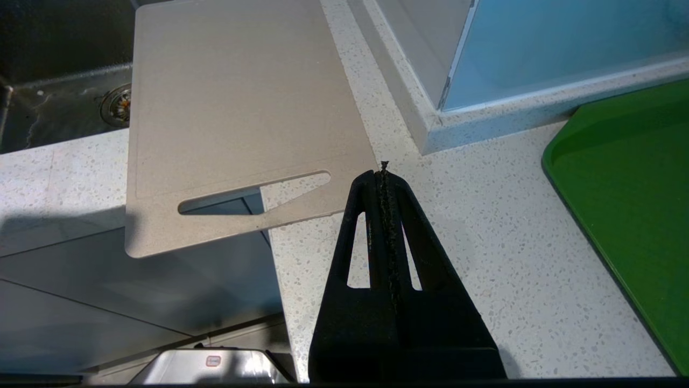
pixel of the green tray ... column 630, row 210
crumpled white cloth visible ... false
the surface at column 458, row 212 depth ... 13.0 in
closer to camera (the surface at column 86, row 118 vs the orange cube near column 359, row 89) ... no orange cube in view
